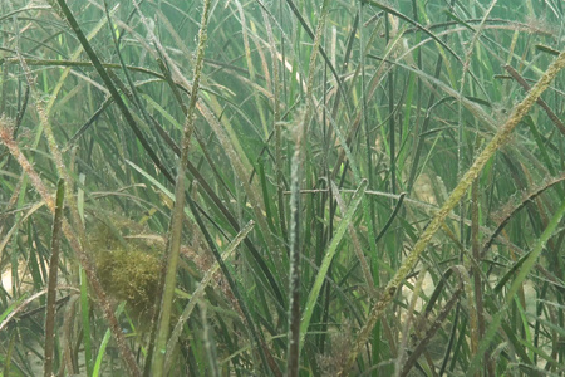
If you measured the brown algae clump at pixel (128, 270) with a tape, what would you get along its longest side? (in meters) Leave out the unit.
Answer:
0.100
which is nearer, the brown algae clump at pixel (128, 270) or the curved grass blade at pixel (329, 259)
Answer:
curved grass blade
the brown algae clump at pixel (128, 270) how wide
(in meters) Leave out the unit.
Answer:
0.070
